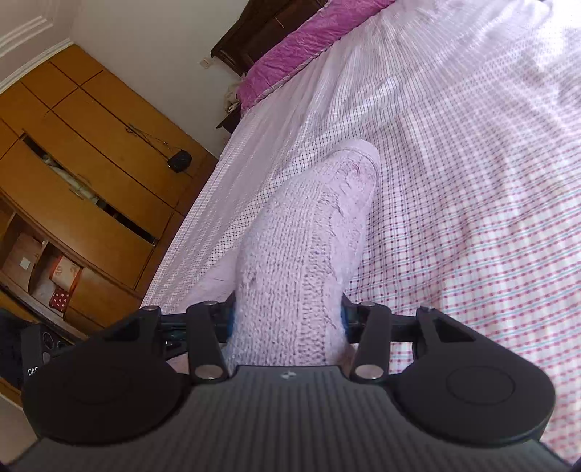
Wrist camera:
**Tell me the distance between the camera and pixel column 180, row 276. Reply in plain English.**
The depth of pixel column 180, row 276 is 2.0 feet.

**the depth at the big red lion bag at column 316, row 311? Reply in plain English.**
The camera can't see the big red lion bag from here.

**Find the real distance, not the image one, between the bedsheet at column 472, row 181 and pixel column 122, row 116. Reply in plain English.**
The actual distance between the bedsheet at column 472, row 181 and pixel column 122, row 116 is close to 8.9 feet.

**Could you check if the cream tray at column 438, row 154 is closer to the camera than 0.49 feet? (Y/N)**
I don't see a cream tray.

